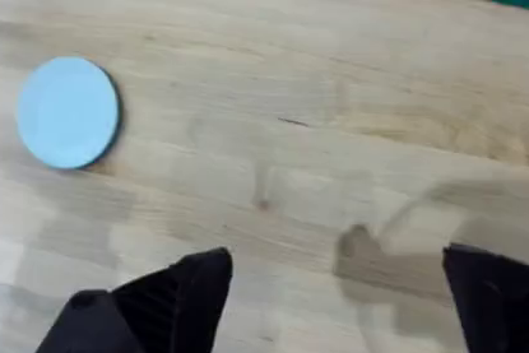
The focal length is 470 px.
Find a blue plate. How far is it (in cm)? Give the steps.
Location: (66, 102)
Endpoints: (68, 57), (68, 167)
Apparent size = 167 - 57 = 110 px
Real size ≈ 11.3 cm
Distance from the camera = focal length * real size / apparent size = 470 * 11.3 / 110 = 48.3 cm
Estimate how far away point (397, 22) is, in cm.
43.0
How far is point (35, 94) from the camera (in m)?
0.49
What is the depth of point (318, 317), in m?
0.44
